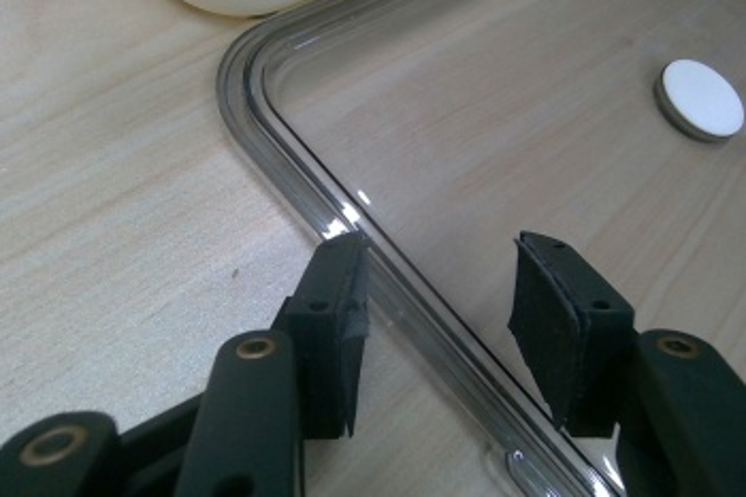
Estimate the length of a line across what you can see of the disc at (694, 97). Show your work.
Physical size ≈ 3.6 cm
Edges: (664, 66), (733, 136)
Size in the image = √((733 − 664)² + (136 − 66)²) = 98 px
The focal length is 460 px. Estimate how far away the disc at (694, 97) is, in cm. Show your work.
Depth = focal length × physical size / size in the image = 460 × 3.6 / 98 = 16.9 cm
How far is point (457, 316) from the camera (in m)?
0.119
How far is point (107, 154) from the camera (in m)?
0.111
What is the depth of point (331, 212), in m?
0.121
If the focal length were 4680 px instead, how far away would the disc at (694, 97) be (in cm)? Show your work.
Depth = focal length × physical size / size in the image = 4680 × 3.6 / 98 = 171.9 cm
